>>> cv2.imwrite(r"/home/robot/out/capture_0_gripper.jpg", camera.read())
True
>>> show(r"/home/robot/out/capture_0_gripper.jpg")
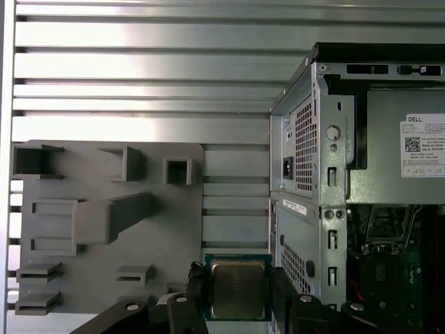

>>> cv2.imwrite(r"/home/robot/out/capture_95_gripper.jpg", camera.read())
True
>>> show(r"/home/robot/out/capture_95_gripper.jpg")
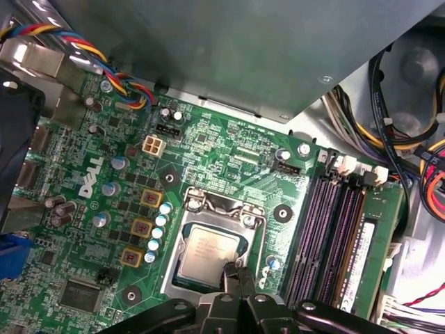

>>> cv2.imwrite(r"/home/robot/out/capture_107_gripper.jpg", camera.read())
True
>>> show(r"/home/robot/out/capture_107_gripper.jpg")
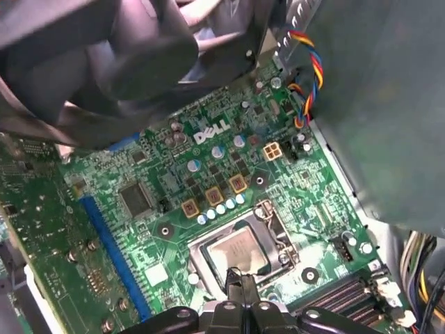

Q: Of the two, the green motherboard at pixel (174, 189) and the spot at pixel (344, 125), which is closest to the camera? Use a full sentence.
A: Checking the green motherboard at pixel (174, 189) against the spot at pixel (344, 125), the one with less depth is the spot at pixel (344, 125).
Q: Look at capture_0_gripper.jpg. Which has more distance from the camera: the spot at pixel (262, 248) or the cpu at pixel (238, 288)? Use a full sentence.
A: Of the pair the cpu at pixel (238, 288) and the spot at pixel (262, 248), the one farther out is the spot at pixel (262, 248).
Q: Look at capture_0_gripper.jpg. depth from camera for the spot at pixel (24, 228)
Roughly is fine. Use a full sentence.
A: The z-distance from the camera to the spot at pixel (24, 228) is 33 centimeters.
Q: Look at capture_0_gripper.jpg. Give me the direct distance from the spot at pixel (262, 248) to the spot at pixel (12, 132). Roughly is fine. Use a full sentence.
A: Between the spot at pixel (262, 248) and the spot at pixel (12, 132), the distance is 34 centimeters.
